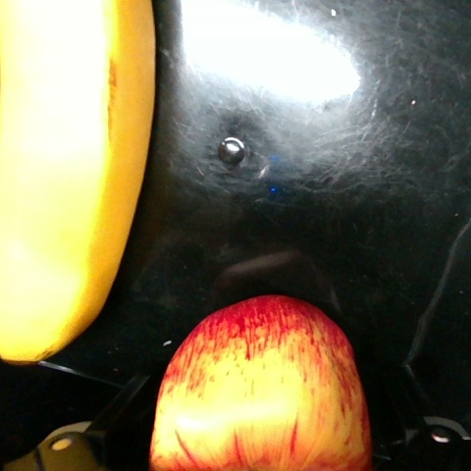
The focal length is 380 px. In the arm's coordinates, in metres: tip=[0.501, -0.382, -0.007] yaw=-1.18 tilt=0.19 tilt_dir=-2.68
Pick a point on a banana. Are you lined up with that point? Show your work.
Banana: pixel (77, 108)
Spot straight below the gripper: (268, 383)
Gap right in the picture ≈ -0.045 m
Gap up in the picture ≈ 0.112 m
Picture right, in the arm's axes = (cos(yaw), sin(yaw)) = (cos(-1.18), sin(-1.18)) = (0.381, -0.925)
Picture up, in the arm's axes = (-sin(yaw), cos(yaw)) = (0.925, 0.381)
Move = gap right * picture right + gap up * picture up = -0.045 * (0.381, -0.925) + 0.112 * (0.925, 0.381) = (0.086, 0.084) m
Target = tip + move = (0.501, -0.382) + (0.086, 0.084) = (0.587, -0.298) m
Length of the move = sqrt(0.086^2 + 0.084^2) = 0.120 m
Lined up (within 0.02 m)? 0.120 >= 0.02, so no
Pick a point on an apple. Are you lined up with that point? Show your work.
Apple: pixel (262, 392)
Spot straight below the gripper: (268, 383)
Gap right in the picture ≈ 0.003 m
Gap up in the picture ≈ 0.038 m, after correcting for the viewing angle (in raw pixels, the point is below the landing spot)
Picture right, in the arm's axes = (cos(yaw), sin(yaw)) = (cos(-1.18), sin(-1.18)) = (0.381, -0.925)
Picture up, in the arm's axes = (-sin(yaw), cos(yaw)) = (0.925, 0.381)
Move = gap right * picture right + gap up * picture up = 0.003 * (0.381, -0.925) + 0.038 * (0.925, 0.381) = (0.036, 0.012) m
Target = tip + move = (0.501, -0.382) + (0.036, 0.012) = (0.537, -0.370) m
Length of the move = sqrt(0.036^2 + 0.012^2) = 0.038 m
Lined up (within 0.02 m)? 0.038 >= 0.02, so no
